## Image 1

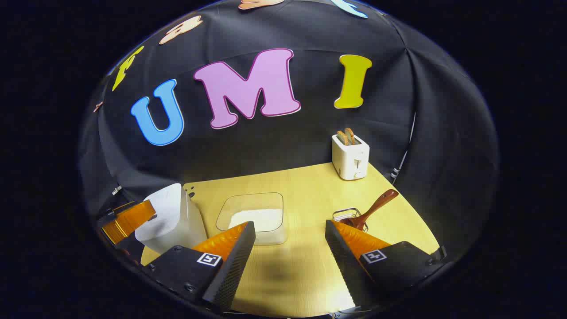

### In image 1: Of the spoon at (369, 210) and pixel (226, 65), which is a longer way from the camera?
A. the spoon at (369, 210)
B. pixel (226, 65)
B.

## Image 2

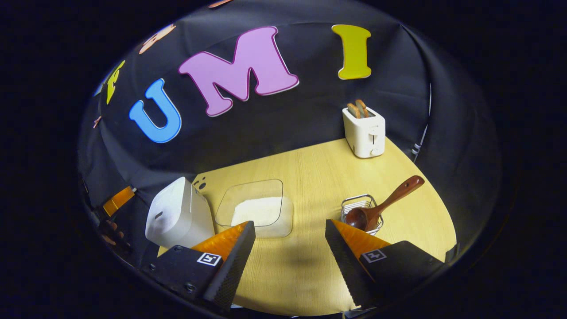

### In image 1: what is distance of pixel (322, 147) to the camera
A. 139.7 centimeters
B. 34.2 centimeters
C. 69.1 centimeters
C.

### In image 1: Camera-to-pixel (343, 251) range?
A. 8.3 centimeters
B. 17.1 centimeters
A.

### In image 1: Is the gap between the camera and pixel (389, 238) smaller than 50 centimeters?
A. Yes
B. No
A.

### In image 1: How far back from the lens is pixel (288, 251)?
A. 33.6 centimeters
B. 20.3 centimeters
A.

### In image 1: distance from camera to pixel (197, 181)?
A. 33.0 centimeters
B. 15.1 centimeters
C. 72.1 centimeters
C.

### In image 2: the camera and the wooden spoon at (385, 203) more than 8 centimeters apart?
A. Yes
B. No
A.

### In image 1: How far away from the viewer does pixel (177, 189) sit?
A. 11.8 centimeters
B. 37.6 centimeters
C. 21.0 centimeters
B.

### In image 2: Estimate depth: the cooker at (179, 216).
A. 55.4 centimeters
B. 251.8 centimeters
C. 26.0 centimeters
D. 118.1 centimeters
C.

